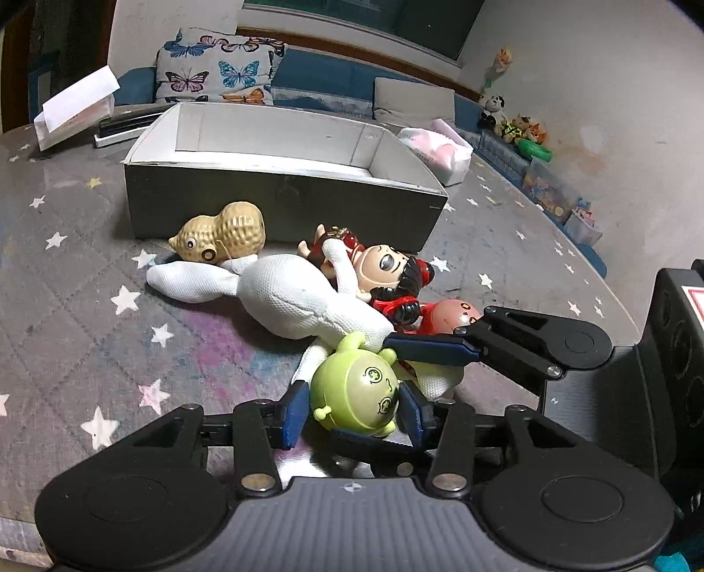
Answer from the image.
[request] Is the spot at (441, 297) located more distant from the camera compared to the spot at (405, 322)? Answer yes or no.
[reply] Yes.
[request] At what distance from the camera does the spot at (514, 434) appear?
[reply] Approximately 78 mm.
[request] Could you estimate how far the spot at (482, 370) is from the camera?
[reply] Approximately 257 mm.
[request] Which is closer to where the photo was taken from, the spot at (304, 322) or the spot at (573, 367)?
[reply] The spot at (573, 367).
[request] Give the depth of the spot at (97, 371) relative to the camera.
[reply] Approximately 154 mm.
[request] how far away is the spot at (482, 370) from the spot at (573, 367)
[reply] Approximately 119 mm.
